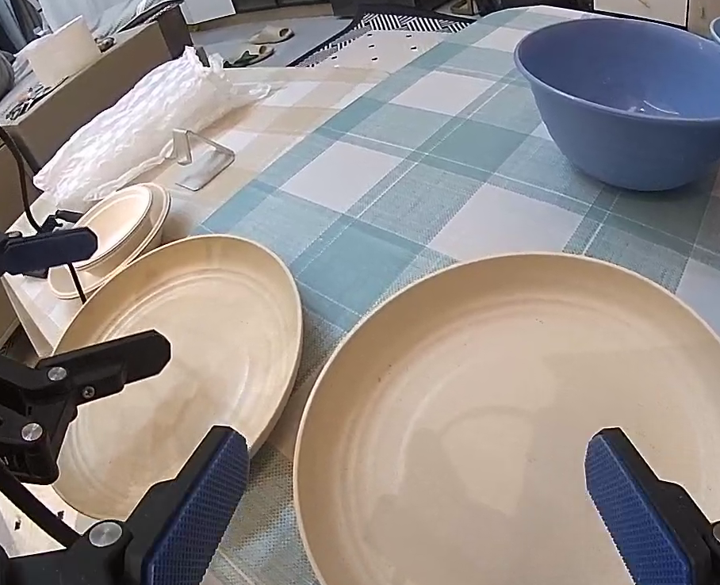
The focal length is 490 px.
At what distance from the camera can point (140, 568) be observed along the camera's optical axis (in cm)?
6.4

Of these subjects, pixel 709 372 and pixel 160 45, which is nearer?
pixel 709 372

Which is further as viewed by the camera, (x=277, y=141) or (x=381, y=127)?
(x=277, y=141)

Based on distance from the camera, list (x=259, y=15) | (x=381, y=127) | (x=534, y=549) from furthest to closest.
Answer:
(x=259, y=15), (x=381, y=127), (x=534, y=549)

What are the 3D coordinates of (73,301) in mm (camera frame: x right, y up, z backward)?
(-383, -9, -568)

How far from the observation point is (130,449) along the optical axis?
0.915 ft

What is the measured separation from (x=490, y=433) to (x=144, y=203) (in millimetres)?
518

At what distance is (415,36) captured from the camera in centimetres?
188.7

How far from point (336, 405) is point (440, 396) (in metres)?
0.053

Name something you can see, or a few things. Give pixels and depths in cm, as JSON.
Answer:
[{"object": "single cream plate", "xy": [189, 361], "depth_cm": 31.7}]

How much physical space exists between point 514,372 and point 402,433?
6.5 centimetres

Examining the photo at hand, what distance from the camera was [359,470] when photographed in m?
0.223

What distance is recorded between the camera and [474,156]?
1.276 feet

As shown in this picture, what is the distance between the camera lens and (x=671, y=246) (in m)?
0.273

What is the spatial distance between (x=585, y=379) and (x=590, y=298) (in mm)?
44

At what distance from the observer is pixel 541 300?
9.94 inches

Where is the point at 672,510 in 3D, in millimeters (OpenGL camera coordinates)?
(55, -40, -68)

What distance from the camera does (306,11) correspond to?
8.249 feet
